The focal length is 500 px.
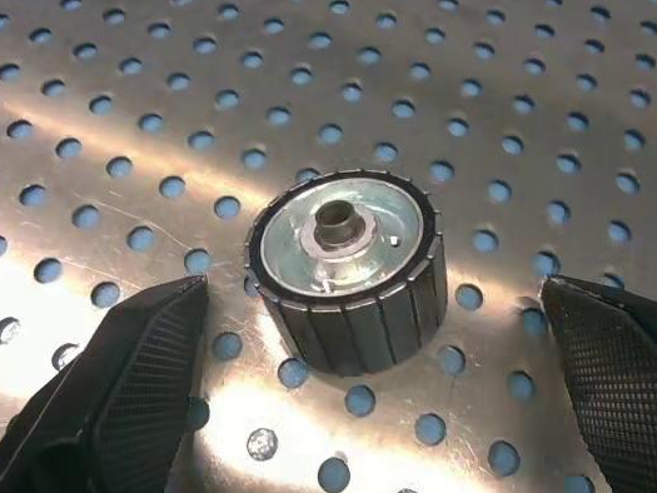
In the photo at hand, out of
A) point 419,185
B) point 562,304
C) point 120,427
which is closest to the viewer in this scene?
point 120,427

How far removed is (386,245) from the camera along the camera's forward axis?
9.3cm

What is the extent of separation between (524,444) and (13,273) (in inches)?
4.69

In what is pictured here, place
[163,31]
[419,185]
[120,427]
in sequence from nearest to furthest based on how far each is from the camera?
1. [120,427]
2. [419,185]
3. [163,31]

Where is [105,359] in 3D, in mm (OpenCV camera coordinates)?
(-31, 16, 68)

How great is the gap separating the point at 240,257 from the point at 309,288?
0.033 meters

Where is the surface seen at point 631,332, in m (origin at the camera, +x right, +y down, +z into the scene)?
(0.045, 0.013, 0.075)

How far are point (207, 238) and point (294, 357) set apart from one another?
3.7 cm

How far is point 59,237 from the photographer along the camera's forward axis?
0.120m

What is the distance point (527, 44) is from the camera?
6.00 inches

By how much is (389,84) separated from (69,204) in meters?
0.094

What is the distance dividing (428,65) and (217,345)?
10.2 cm

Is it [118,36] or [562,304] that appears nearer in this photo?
[562,304]

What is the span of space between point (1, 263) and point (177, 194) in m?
0.044

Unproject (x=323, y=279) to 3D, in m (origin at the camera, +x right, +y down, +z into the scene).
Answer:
(-0.001, 0.006, 0.091)

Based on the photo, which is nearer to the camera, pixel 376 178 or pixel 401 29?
pixel 376 178

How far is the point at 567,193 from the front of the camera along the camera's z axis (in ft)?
0.412

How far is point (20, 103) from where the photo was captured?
5.53 inches

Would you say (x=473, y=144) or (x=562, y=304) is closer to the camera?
(x=562, y=304)

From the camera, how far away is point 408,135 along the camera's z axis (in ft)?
0.443

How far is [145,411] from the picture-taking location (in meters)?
0.072

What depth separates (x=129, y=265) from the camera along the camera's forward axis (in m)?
0.117

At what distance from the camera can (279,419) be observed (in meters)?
0.100
